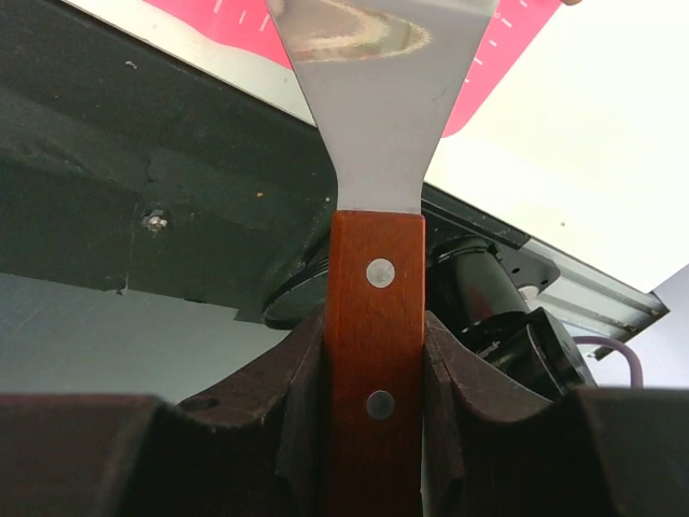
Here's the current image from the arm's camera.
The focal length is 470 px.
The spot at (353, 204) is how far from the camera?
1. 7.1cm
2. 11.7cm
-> 2
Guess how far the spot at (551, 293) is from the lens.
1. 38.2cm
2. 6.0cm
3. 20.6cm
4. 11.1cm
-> 1
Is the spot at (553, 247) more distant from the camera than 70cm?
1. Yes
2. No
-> 2
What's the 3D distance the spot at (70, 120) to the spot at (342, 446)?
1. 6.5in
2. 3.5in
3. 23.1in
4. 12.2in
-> 1
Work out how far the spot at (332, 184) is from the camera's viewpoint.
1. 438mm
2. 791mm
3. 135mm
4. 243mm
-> 4
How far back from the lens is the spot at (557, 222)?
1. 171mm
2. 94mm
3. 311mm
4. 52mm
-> 3
